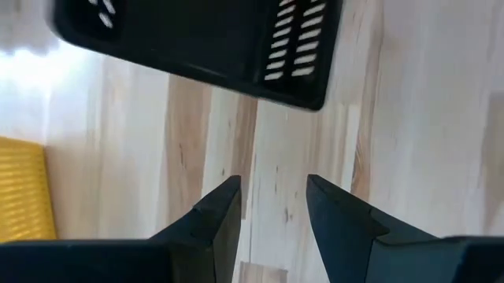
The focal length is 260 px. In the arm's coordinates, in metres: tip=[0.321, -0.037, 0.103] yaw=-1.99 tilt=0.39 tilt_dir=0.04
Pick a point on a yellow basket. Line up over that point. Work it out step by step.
Yellow basket: at (27, 222)
Where the gripper would land: (290, 165)
Gap right in the picture ≈ -0.235 m
Gap up in the picture ≈ -0.051 m
Picture right, in the arm's axes = (cos(yaw), sin(yaw)) = (cos(-1.99), sin(-1.99)) = (-0.407, -0.913)
Picture up, in the arm's axes = (-sin(yaw), cos(yaw)) = (0.913, -0.407)
Move = gap right × picture right + gap up × picture up = -0.235 × (-0.407, -0.913) + (-0.051) × (0.913, -0.407) = (0.049, 0.235) m
Goal = tip + move = (0.321, -0.037) + (0.049, 0.235) = (0.370, 0.198) m
Distance to move = √(0.049² + 0.235²) = 0.240 m
Lined up already (within 0.02 m)? 0.240 ≥ 0.02, so no
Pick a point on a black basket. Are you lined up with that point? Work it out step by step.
Black basket: at (250, 46)
Where the gripper would land: (290, 165)
Gap right in the picture ≈ -0.033 m
Gap up in the picture ≈ 0.104 m
Picture right, in the arm's axes = (cos(yaw), sin(yaw)) = (cos(-1.99), sin(-1.99)) = (-0.407, -0.913)
Picture up, in the arm's axes = (-sin(yaw), cos(yaw)) = (0.913, -0.407)
Move = gap right × picture right + gap up × picture up = -0.033 × (-0.407, -0.913) + 0.104 × (0.913, -0.407) = (0.108, -0.012) m
Goal = tip + move = (0.321, -0.037) + (0.108, -0.012) = (0.429, -0.049) m
Distance to move = √(0.108² + (-0.012)²) = 0.109 m
Lined up (within 0.02 m)? 0.109 ≥ 0.02, so no
